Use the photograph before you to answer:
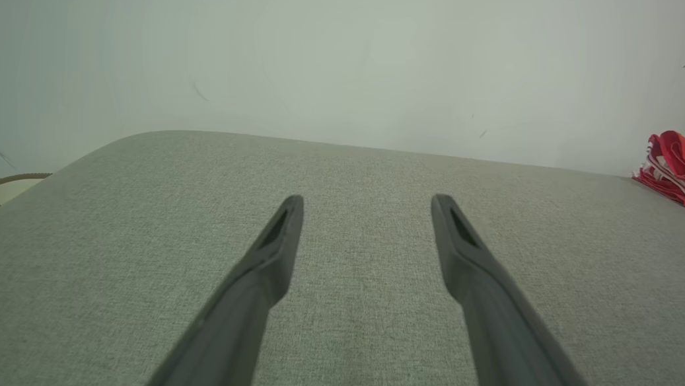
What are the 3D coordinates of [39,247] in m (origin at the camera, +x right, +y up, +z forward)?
(-0.232, -0.042, 0.253)

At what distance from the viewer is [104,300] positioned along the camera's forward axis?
0.216m

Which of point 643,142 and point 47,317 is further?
point 643,142

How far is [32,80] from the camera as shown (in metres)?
0.600

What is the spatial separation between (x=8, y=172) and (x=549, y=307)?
98.5 centimetres

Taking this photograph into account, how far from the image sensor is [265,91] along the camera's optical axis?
598 millimetres

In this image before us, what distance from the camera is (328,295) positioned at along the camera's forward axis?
226mm

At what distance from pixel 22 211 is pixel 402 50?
0.547 m

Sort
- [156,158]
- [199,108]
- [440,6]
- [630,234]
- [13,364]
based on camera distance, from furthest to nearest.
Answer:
[199,108] > [440,6] > [156,158] > [630,234] > [13,364]

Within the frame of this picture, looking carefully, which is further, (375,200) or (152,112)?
(152,112)

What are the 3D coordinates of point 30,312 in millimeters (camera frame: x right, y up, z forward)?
(-195, -75, 206)

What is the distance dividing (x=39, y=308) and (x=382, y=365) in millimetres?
216

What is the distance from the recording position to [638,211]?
366 millimetres

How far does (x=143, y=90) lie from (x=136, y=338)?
55.3cm

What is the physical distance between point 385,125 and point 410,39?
0.536 ft

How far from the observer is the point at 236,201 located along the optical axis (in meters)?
0.310

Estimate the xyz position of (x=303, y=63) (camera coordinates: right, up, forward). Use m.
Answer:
(-0.071, 0.234, 0.572)

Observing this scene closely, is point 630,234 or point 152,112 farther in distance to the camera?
point 152,112

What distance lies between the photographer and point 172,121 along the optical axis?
63.0 centimetres

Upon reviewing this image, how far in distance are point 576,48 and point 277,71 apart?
1.818ft

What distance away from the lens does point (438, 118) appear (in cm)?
61.3

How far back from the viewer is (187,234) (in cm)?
26.9

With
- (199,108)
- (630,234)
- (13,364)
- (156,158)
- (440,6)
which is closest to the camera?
(13,364)
